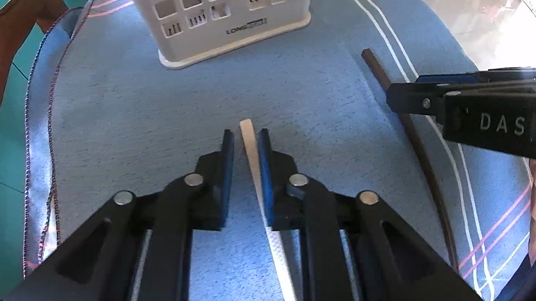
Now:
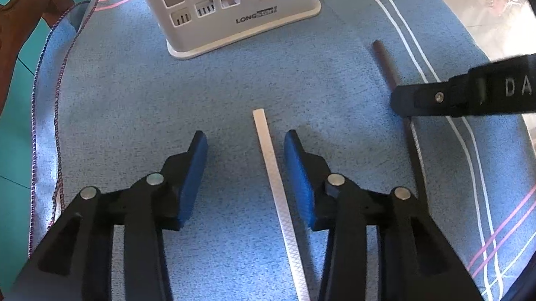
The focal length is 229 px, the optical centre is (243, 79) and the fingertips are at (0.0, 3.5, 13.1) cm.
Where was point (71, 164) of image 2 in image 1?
[65, 170]
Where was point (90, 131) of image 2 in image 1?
[83, 138]
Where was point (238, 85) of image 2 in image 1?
[227, 96]
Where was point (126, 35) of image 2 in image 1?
[119, 43]
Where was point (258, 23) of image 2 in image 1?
[248, 34]
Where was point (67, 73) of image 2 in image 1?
[60, 79]
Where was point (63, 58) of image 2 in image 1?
[56, 64]
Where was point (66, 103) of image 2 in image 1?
[60, 110]
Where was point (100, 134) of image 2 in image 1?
[93, 142]
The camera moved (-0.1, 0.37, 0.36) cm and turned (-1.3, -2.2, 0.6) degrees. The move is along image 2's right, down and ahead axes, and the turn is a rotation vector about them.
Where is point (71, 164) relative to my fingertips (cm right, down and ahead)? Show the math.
Same point in image 1: (65, 170)
Lens distortion: too large to triangulate
Depth by eye ≈ 11.3 cm
Right of the camera ≈ -11.4 cm
Down from the camera ≈ 5.6 cm
From the fingertips = (right, down, depth) - fingertips = (-11.4, 5.6, 11.3) - (0.0, 3.5, 13.1) = (-11.4, 2.1, -1.8) cm
Is that point where the fingertips would close? no
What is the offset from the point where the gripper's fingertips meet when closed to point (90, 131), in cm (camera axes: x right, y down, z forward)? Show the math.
Same point in image 1: (83, 138)
Lens distortion: too large to triangulate
Depth by eye ≈ 12.8 cm
Right of the camera ≈ -10.5 cm
Down from the camera ≈ 3.6 cm
From the fingertips = (right, down, depth) - fingertips = (-10.5, 3.6, 12.8) - (0.0, 3.5, 13.1) = (-10.5, 0.1, -0.3) cm
Is that point where the fingertips would close? no
